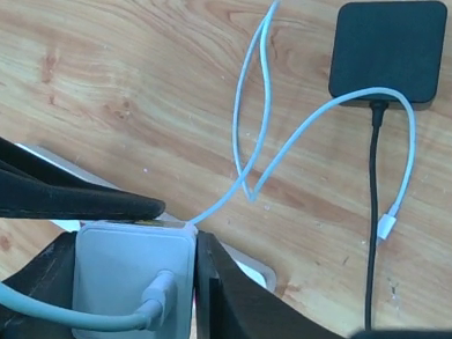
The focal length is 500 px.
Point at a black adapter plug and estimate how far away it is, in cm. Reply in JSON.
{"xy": [387, 49], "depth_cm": 30.6}
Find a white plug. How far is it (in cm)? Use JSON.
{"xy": [135, 257], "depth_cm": 12.8}
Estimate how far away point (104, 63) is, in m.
0.43
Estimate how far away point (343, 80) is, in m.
0.32
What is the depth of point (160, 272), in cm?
12.6
